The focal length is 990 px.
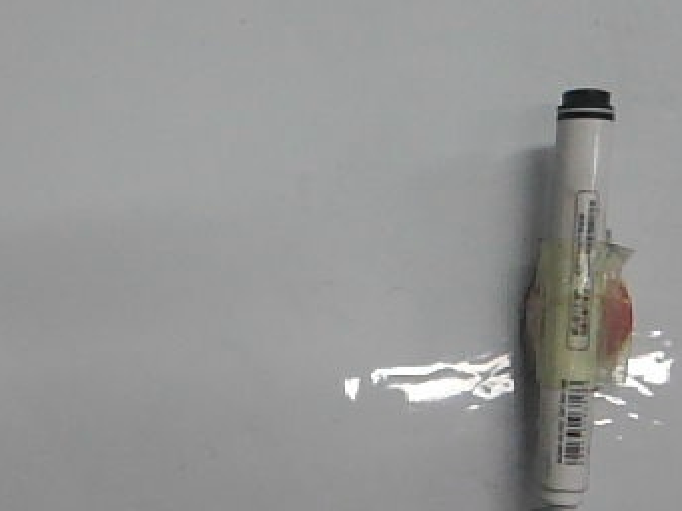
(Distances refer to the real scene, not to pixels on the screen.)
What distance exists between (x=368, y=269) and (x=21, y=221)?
108 millimetres

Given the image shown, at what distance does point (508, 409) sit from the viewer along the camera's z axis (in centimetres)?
30.7

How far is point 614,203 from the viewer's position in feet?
1.020

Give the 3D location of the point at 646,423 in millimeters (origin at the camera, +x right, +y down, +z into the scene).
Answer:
(92, 51, 309)

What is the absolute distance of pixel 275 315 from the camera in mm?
304

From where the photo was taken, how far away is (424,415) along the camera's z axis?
305mm

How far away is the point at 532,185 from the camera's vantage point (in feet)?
1.015

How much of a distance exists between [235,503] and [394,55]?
146 millimetres

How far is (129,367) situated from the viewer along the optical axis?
30.0 cm

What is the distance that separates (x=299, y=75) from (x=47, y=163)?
83 mm

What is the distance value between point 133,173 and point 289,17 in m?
0.068

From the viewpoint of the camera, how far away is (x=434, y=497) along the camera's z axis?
0.999 feet

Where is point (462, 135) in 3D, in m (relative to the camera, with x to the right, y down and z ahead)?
(0.037, -0.037, 0.309)

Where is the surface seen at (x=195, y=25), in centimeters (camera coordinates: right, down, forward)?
(-4.5, -7.1, 30.4)

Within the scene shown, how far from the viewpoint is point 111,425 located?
30.0cm

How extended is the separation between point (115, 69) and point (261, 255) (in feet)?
0.239

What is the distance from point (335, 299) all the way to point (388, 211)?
0.103 feet

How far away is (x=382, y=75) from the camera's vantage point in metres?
0.307
